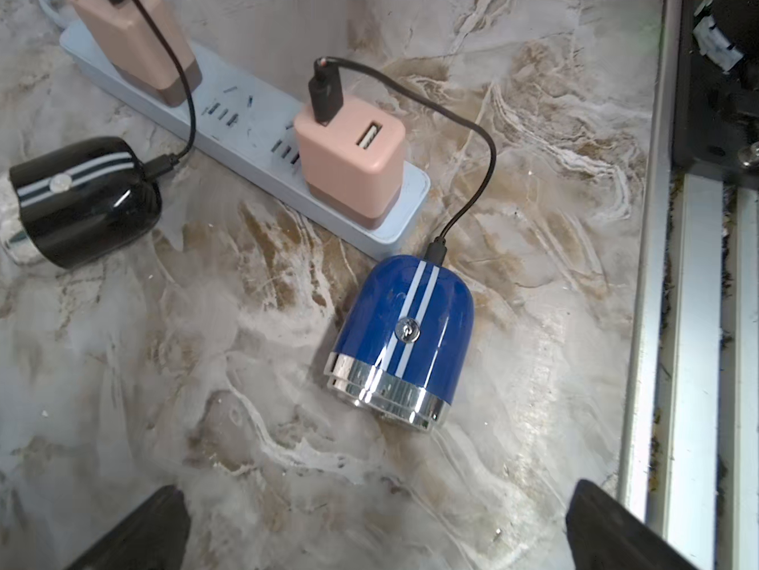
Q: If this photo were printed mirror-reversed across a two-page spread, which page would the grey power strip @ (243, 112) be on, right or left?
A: right
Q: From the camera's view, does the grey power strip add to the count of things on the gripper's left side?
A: yes
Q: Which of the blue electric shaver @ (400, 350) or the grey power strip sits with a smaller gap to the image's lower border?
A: the blue electric shaver
